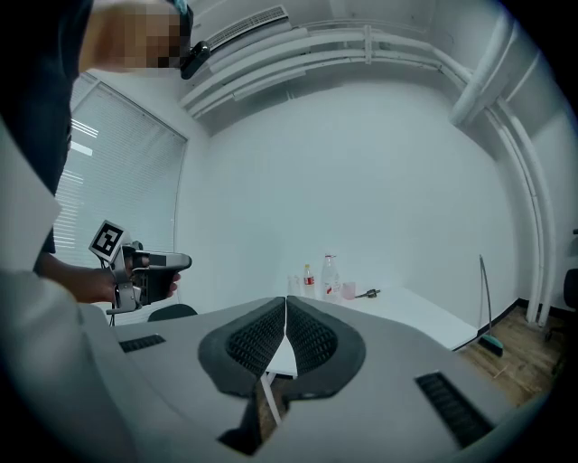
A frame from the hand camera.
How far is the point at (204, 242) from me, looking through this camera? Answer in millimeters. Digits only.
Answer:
1210
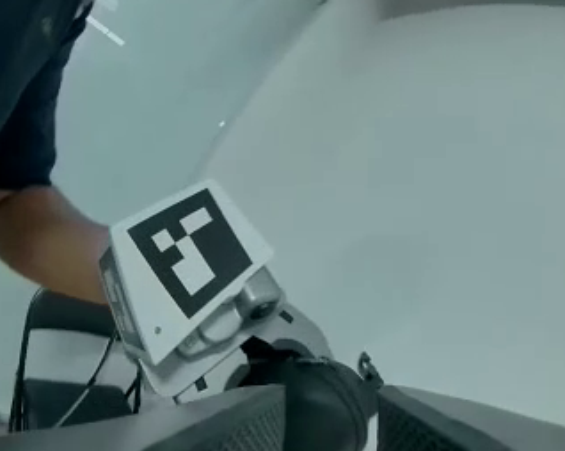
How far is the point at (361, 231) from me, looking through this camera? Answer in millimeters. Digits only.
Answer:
753
